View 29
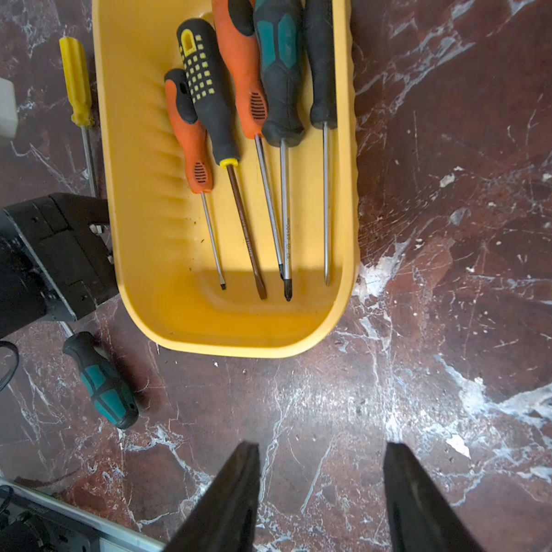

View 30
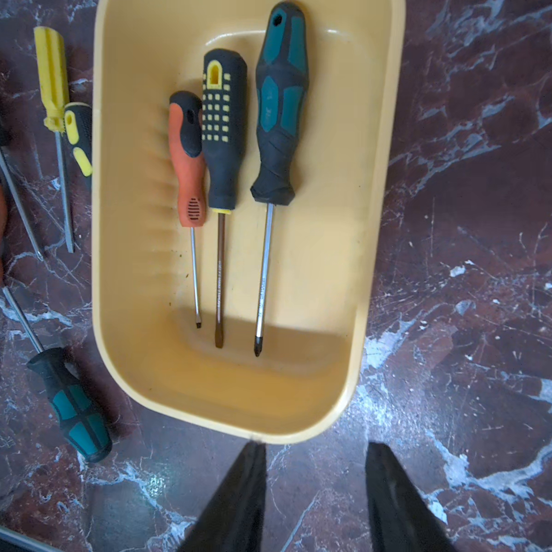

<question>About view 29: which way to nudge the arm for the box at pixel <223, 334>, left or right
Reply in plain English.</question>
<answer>Left, that's it.</answer>
